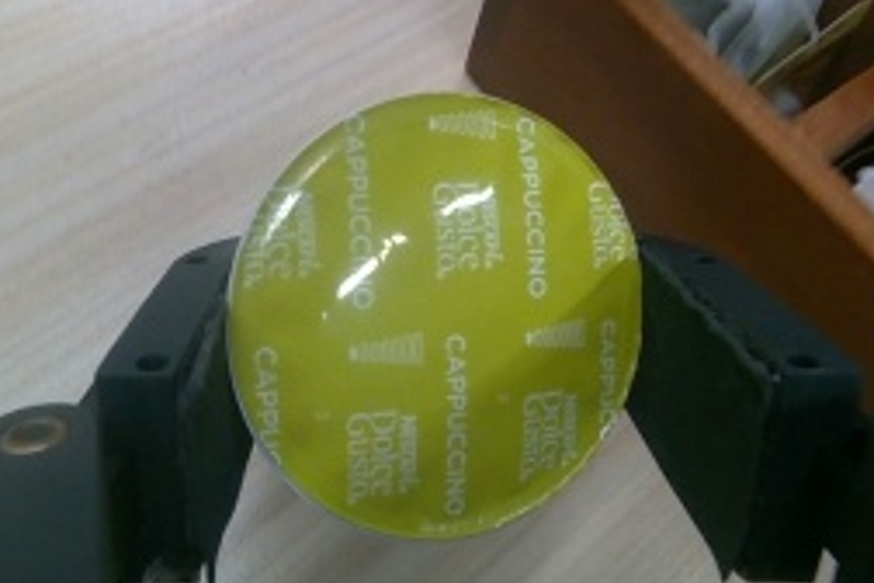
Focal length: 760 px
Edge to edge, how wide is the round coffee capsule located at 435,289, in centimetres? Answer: 4.6 cm
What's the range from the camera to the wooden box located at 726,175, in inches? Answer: 5.1 in
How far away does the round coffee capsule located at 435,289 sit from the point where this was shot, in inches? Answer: 3.2 in
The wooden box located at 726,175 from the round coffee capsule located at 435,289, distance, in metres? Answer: 0.076 m
